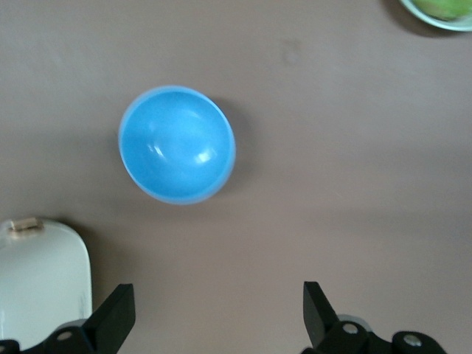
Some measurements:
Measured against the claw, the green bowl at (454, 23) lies right.
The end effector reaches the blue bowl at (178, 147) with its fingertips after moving 7.0 cm to the left, 8.7 cm up and 22.3 cm forward.
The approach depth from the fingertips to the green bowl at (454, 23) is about 18.6 cm.
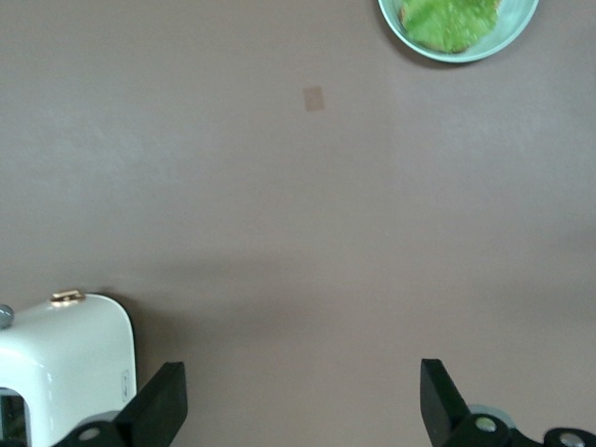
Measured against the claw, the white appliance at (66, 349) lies left.
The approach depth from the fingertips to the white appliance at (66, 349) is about 26.7 cm.
